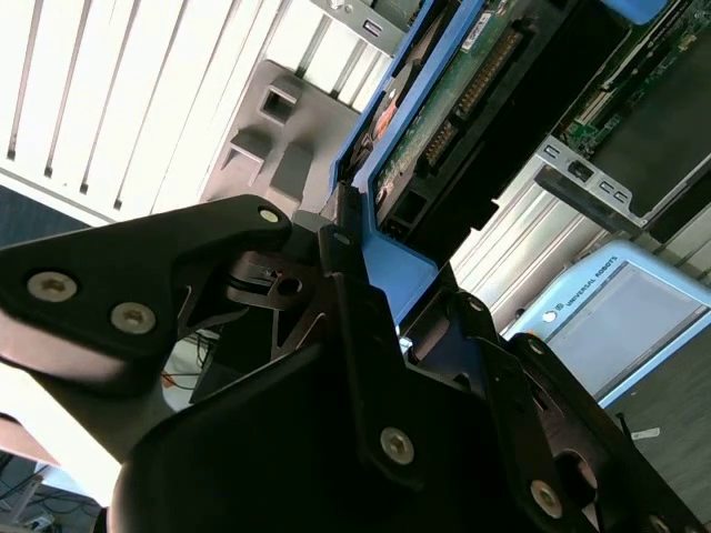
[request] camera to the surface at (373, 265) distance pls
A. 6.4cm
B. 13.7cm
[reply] B
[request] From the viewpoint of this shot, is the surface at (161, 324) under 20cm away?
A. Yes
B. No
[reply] A
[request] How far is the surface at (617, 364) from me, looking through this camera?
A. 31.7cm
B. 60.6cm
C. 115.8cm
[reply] B
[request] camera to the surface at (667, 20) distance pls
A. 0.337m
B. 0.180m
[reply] A
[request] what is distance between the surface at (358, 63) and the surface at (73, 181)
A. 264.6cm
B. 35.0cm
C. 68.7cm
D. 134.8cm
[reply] B
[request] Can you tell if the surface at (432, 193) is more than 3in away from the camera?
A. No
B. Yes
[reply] B
